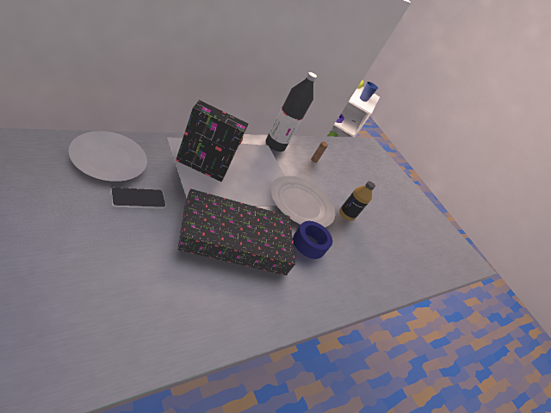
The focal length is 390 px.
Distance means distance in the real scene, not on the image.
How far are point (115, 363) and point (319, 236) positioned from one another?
707 mm

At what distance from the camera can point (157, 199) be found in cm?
107.8

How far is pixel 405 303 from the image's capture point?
48.50 inches

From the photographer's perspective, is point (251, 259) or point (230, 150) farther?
point (230, 150)

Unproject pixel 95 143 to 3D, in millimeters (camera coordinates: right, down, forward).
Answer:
(-541, -191, 1127)

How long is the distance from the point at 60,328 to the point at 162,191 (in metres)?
0.473

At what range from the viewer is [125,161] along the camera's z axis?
113.2 cm

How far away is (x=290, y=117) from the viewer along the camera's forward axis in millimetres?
1423

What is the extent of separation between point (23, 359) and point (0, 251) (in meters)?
0.252

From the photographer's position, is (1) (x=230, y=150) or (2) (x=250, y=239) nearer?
(2) (x=250, y=239)

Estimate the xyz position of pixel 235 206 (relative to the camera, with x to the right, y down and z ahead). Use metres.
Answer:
(-0.116, 0.001, 1.120)

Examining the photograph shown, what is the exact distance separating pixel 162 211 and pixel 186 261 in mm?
174

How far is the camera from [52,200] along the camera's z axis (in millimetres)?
936

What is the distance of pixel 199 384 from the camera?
171.1 cm

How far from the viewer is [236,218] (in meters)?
1.087

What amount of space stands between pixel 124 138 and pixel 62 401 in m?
0.772

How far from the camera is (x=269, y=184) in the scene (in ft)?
4.437

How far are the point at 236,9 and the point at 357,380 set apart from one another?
1852 mm

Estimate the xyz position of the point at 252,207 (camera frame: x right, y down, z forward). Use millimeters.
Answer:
(-68, 3, 1149)

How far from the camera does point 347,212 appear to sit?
1.388m
